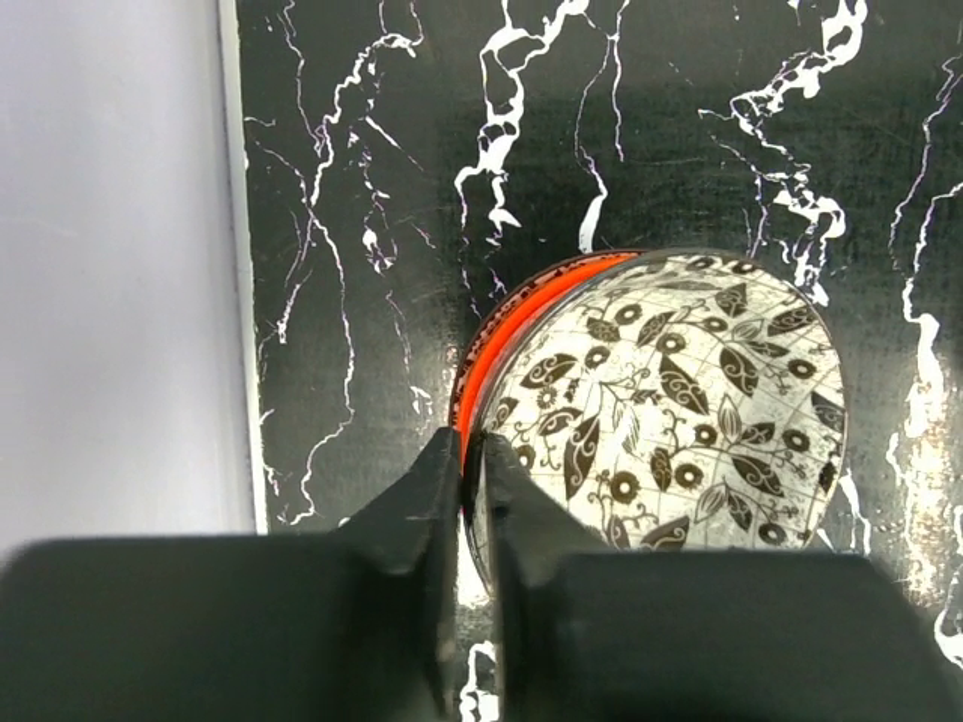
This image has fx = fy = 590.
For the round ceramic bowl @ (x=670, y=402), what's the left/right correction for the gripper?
It comes to 63 millimeters right.
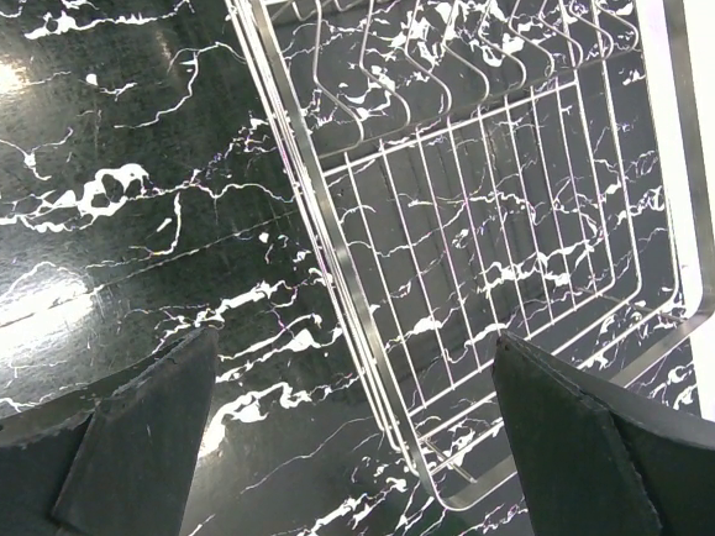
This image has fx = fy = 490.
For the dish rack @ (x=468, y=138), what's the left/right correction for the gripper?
It comes to 96 millimeters right.
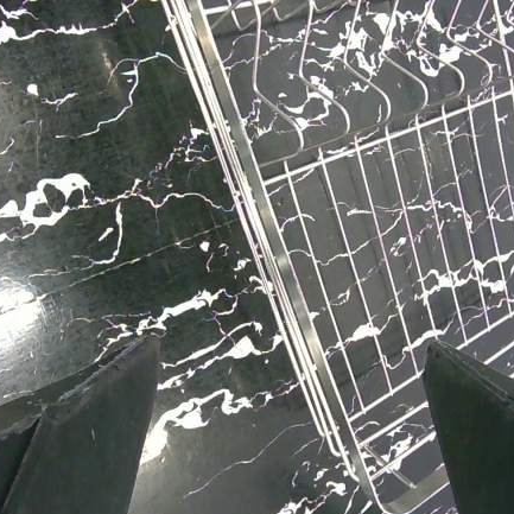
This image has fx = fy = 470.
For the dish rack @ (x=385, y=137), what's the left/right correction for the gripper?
It comes to 78 millimeters right.
